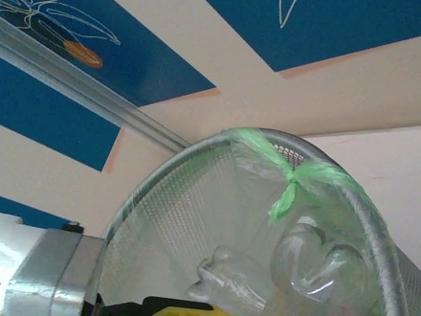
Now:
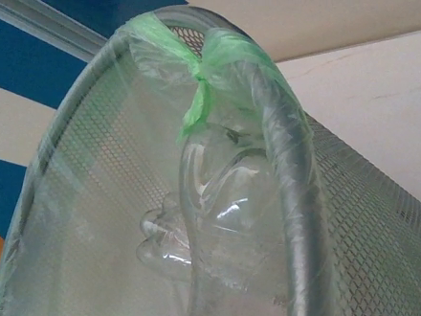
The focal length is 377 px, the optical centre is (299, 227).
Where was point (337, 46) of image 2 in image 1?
[338, 131]
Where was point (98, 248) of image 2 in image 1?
[146, 297]
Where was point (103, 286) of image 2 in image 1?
out of view
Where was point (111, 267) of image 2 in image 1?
hidden
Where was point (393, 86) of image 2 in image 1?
[386, 170]
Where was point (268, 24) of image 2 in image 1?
[281, 109]
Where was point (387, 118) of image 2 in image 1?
[381, 196]
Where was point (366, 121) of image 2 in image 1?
hidden
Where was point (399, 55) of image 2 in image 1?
[391, 145]
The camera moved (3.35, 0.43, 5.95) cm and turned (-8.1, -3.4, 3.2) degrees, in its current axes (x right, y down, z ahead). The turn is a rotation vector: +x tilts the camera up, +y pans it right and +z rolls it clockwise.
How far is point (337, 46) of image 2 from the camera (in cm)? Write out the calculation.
In image 1: (338, 131)
Lens distortion: small
Corrected for the turn = (338, 131) rotated by (8.1, 3.4, -3.2) degrees = (356, 68)
Shift in y = 68 − 46 = 22 px
Pixels from centre = 68 − 227 = -159 px
Depth = (focal length × move down − pixels from centre × move ahead) / shift = (377 × 0.43 − (-159) × 5.95) / 22 = (162.11 − (-946.05)) / 22 = 1108.16 / 22 = 50.4 cm
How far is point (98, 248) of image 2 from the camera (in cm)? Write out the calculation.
In image 1: (146, 297)
Lens distortion: small
Corrected for the turn = (146, 297) rotated by (8.1, 3.4, -3.2) degrees = (176, 249)
Shift in x = 176 − 98 = 78 px
Pixels from centre = 176 − 299 = -123 px
Depth = (focal length × move right − pixels from centre × move ahead) / shift = (377 × 3.35 − (-123) × 5.95) / 78 = (1262.95 − (-731.85)) / 78 = 1994.8 / 78 = 25.6 cm
